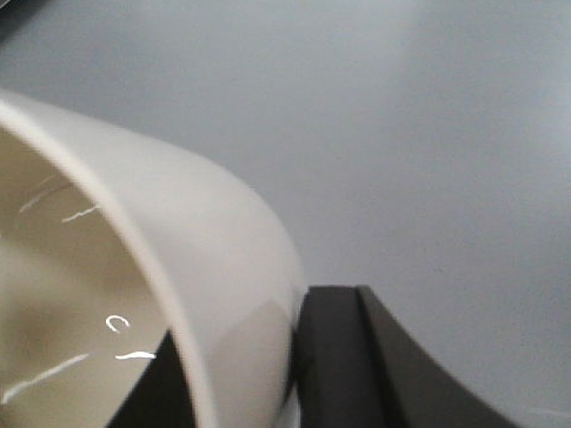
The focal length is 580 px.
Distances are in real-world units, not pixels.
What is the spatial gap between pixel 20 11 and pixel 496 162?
1.834 metres

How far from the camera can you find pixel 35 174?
15.0 cm

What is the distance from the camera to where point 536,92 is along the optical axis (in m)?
1.674

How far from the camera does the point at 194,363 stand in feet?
0.239

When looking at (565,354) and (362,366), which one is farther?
(565,354)

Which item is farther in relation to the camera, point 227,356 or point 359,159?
point 359,159

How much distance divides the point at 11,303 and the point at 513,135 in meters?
1.572

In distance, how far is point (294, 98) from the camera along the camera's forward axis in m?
1.730

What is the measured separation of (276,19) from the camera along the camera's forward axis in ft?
6.692

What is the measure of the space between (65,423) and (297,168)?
4.548 feet

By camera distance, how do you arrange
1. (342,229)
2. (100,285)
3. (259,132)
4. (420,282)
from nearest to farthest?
(100,285) → (420,282) → (342,229) → (259,132)

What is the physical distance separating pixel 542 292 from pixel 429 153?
459 mm

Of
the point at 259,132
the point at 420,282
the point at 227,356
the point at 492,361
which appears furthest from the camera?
the point at 259,132

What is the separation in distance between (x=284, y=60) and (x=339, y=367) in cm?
184.5

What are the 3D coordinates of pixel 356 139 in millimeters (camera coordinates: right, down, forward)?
(192, -206, 1592)

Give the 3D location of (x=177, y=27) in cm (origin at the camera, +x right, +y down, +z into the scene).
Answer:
(-39.0, -67.0, 204.3)

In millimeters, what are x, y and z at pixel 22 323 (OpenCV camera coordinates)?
(-73, 30, 164)

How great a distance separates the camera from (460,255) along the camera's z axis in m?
1.319

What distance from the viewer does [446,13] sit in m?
1.985

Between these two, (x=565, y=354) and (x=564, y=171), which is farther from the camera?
(x=564, y=171)

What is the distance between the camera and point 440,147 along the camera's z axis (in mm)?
1546

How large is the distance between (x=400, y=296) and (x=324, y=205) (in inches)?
12.04

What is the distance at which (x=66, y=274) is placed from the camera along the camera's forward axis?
0.528ft
